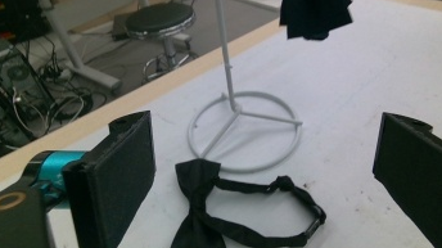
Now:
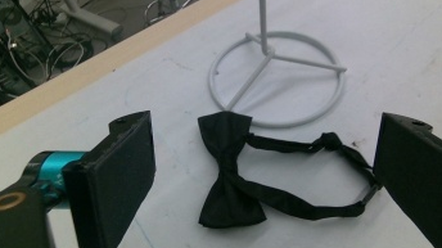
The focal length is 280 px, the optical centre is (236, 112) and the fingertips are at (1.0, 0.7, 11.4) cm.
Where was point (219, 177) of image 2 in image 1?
[189, 214]
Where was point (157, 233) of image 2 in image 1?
out of view
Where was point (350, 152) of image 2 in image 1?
[300, 193]
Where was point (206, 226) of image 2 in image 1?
out of view
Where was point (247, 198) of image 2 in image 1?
[212, 232]
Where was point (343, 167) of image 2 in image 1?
[294, 206]
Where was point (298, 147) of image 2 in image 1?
[258, 188]
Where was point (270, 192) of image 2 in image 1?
[230, 226]
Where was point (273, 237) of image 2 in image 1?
out of view
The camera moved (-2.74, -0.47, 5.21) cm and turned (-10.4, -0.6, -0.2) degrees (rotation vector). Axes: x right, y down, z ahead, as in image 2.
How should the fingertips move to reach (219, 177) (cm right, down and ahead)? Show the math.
Match in image 1: (189, 214)
Lens distortion: small
Without the rotation = (189, 214) rotated by (10.4, 0.6, 0.2) degrees = (194, 159)
Disparity in x = 194 − 219 = -25 px
Pixels from centre = 194 − 236 = -42 px
Depth = (focal length × move right − pixels from centre × move ahead) ÷ disparity = (280 × (-2.74) − (-42) × 5.21) ÷ (-25) = (-767.2 − (-218.82)) ÷ (-25) = -548.38 ÷ (-25) = 21.9 cm
Right of the camera = (x − centre x) × depth ÷ focal length = (219 − 236) × 21.9 ÷ 280 = -1.3 cm
Down from the camera = (y − centre y) × depth ÷ focal length = (177 − 112) × 21.9 ÷ 280 = 5.1 cm
From the fingertips = (right, down, depth) − fingertips = (-1.3, 5.1, 21.9) − (1.0, 0.7, 11.4) = (-2.3, 4.4, 10.5) cm
Between the fingers? no
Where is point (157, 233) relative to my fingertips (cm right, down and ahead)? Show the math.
Match in image 1: out of view, so can't triangulate
Depth by eye ≈ 20.2 cm
Right of the camera = (x − centre x) × depth ÷ focal length = (157 − 236) × 20.2 ÷ 280 = -5.7 cm
Down from the camera = (y − centre y) × depth ÷ focal length = (233 − 112) × 20.2 ÷ 280 = 8.7 cm
From the fingertips = (right, down, depth) − fingertips = (-5.7, 8.7, 20.2) − (1.0, 0.7, 11.4) = (-6.7, 8.0, 8.8) cm
Between the fingers? no
